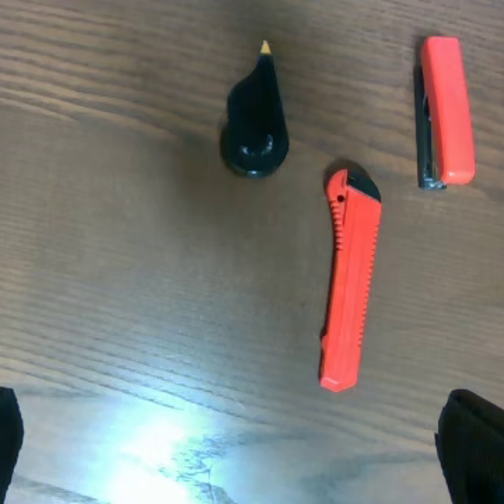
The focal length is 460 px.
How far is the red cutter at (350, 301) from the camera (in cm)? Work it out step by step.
Physical size ≈ 14.7 cm
Edge pixels: (348, 387), (355, 169)
Size in pixels = sqrt((355 - 348)^2 + (387 - 169)^2) = 218 px
Depth = focal length * physical size / size in pixels = 460 * 14.7 / 218 = 31.0 cm
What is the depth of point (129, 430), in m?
0.30
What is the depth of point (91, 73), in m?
0.32
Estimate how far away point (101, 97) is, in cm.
32.2
